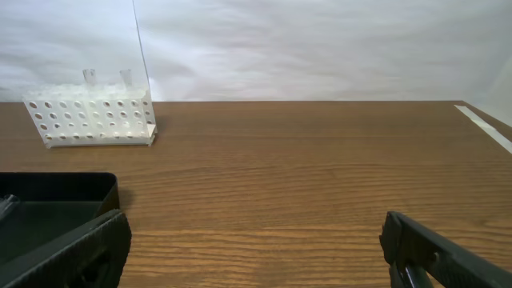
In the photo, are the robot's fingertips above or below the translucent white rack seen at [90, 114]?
Below
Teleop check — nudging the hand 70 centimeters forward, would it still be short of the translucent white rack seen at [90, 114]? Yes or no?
No
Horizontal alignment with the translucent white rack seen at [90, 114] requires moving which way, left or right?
left
